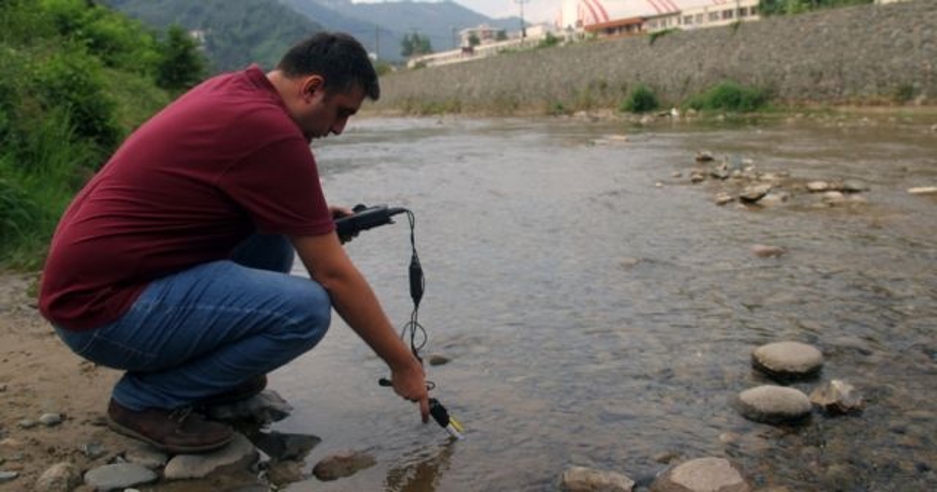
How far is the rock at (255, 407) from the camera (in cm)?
283.0
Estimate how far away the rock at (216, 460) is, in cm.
241.4
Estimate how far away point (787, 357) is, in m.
3.033
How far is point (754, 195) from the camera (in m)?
7.141
